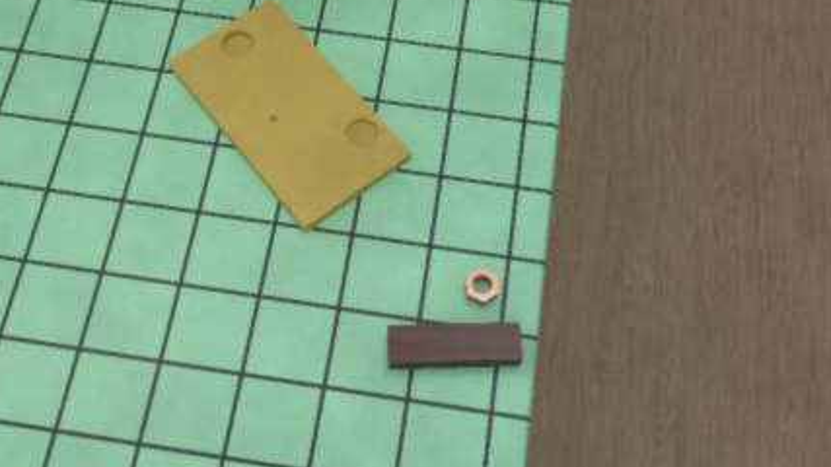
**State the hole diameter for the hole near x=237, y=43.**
2.3 cm

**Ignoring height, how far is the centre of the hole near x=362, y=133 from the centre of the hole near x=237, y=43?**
11.0 cm

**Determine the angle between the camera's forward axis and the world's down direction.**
24°

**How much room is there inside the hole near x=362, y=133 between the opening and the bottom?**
0.5 cm

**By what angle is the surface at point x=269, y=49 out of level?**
0°

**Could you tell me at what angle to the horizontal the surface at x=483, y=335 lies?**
0°

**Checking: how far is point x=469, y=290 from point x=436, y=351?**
4.5 cm

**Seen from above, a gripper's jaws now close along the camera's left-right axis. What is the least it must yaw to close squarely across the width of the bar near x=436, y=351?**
83°

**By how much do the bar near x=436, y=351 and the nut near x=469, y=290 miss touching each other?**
1.5 cm

